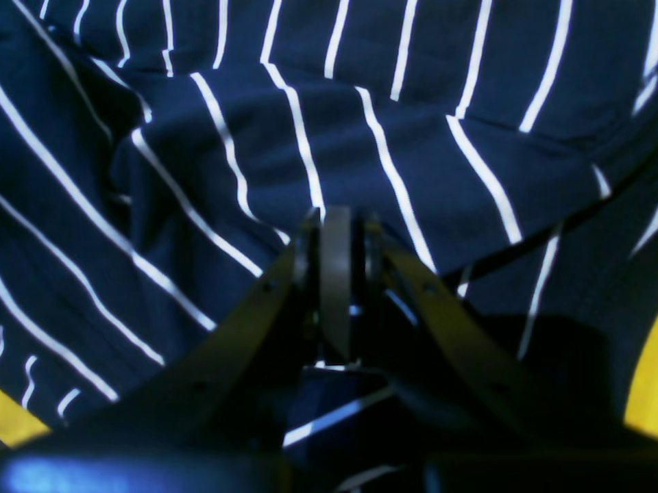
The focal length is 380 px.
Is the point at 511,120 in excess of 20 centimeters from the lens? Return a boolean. False
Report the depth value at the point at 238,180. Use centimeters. ~15.2 centimeters.
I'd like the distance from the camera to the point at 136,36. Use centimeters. ~18.9 centimeters.
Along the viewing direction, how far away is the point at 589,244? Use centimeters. ~13.2 centimeters.
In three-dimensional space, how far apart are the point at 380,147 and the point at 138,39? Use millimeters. ~138 millimeters.
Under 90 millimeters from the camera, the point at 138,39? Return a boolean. False
